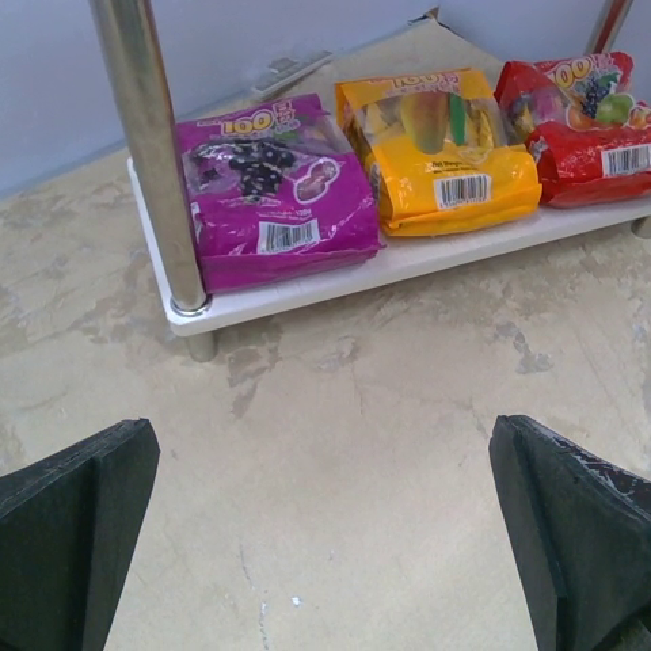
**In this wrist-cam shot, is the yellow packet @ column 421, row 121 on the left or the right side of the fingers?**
right

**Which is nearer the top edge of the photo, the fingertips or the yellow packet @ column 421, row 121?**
the yellow packet @ column 421, row 121

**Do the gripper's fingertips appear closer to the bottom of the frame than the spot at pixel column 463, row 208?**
yes

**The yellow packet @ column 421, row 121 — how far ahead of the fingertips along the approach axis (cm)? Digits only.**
34.8

